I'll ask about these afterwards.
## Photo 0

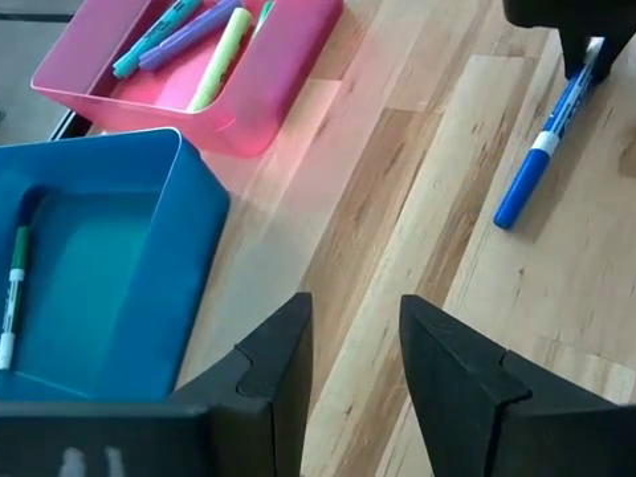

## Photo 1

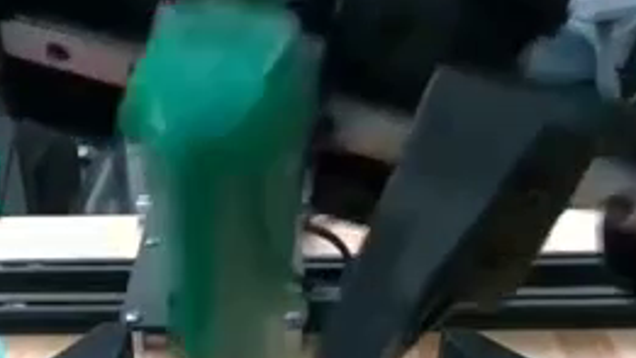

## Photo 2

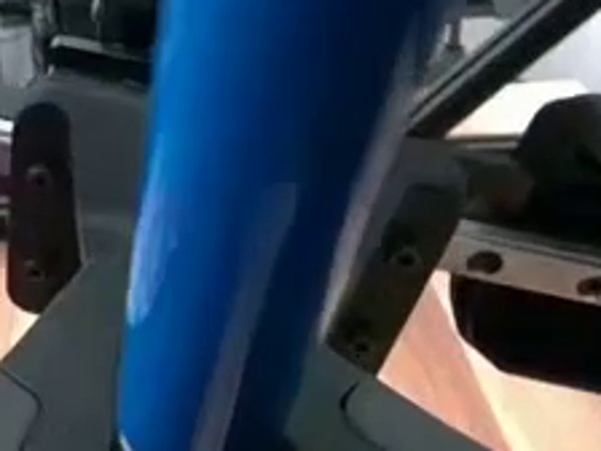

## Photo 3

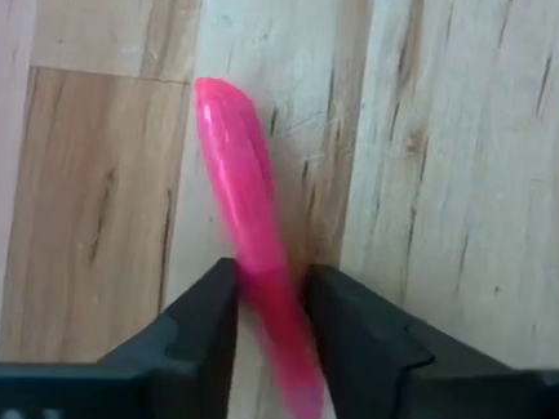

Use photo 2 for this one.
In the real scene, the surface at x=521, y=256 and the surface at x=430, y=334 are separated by 31 cm, point to point.
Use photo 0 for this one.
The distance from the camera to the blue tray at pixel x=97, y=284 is 35 cm.
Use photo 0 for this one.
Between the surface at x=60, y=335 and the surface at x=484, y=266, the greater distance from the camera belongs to the surface at x=60, y=335.
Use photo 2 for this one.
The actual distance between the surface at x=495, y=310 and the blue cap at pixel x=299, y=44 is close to 16 cm.
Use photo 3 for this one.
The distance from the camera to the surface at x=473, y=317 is 8 cm.
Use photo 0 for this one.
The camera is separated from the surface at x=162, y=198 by 25 cm.
